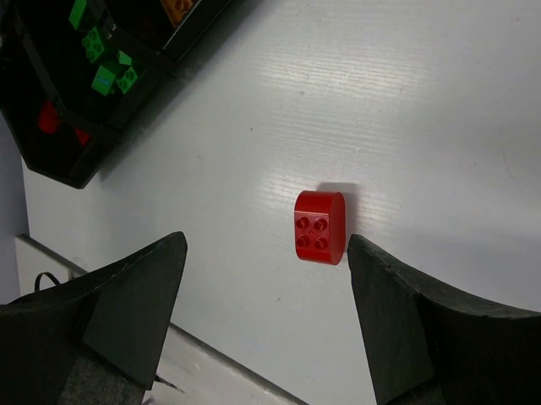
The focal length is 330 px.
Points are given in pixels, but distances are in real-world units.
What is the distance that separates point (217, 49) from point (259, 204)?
16.2 centimetres

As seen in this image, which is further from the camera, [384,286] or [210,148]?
[210,148]

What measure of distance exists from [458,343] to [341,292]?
0.862 ft

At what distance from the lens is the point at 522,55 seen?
0.21 m

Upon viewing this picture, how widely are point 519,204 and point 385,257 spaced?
176 mm

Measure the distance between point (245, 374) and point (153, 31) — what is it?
39.4 cm

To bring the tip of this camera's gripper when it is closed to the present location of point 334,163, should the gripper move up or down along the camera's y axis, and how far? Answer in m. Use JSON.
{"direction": "up", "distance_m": 0.051}

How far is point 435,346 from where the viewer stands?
6.6cm

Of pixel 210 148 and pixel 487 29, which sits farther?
pixel 210 148

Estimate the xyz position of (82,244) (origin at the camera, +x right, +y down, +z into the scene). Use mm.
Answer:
(-321, 72, 542)

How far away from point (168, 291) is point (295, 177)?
0.665 ft

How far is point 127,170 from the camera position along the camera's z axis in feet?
1.45

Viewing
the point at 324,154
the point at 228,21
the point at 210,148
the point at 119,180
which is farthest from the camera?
the point at 119,180

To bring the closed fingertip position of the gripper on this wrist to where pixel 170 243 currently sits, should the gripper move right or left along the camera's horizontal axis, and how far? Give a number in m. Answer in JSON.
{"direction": "left", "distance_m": 0.037}

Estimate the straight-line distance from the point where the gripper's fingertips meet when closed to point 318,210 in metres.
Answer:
0.13

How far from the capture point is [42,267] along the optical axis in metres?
0.62

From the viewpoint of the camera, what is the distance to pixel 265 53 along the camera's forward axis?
30.5 centimetres

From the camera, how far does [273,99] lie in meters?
0.31

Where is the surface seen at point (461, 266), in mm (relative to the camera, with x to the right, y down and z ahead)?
(143, 51, 254)

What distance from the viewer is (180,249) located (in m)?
0.15

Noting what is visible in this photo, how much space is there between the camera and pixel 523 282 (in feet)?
0.77

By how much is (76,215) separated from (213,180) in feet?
1.01

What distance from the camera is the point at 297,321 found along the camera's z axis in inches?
13.59

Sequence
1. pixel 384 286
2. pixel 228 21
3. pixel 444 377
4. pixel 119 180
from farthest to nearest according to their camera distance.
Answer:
1. pixel 119 180
2. pixel 228 21
3. pixel 384 286
4. pixel 444 377

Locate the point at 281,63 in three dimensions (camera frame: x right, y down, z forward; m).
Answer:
(0.004, -0.124, 0.299)

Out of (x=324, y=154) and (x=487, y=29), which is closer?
(x=487, y=29)

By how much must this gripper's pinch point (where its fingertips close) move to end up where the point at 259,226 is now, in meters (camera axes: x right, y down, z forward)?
(-0.013, 0.009, 0.197)
